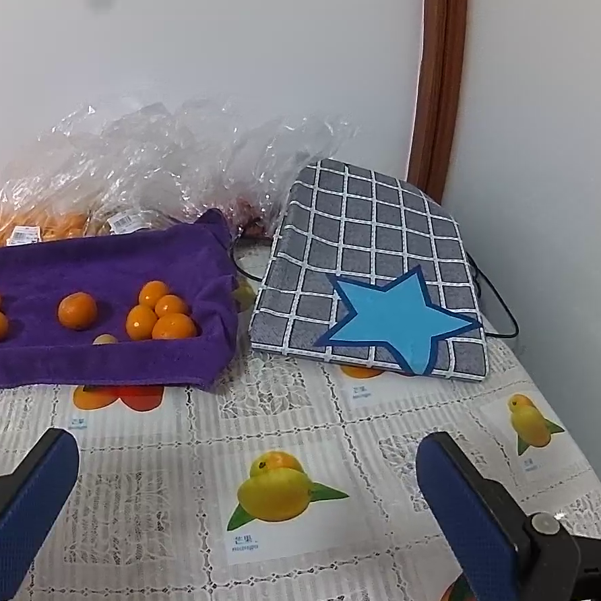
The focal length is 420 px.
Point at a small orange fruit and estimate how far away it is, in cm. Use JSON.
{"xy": [173, 325], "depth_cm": 37.2}
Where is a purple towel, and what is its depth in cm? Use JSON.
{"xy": [188, 258], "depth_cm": 49.4}
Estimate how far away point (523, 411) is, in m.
0.33
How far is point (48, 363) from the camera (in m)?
0.34
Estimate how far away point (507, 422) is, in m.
0.32
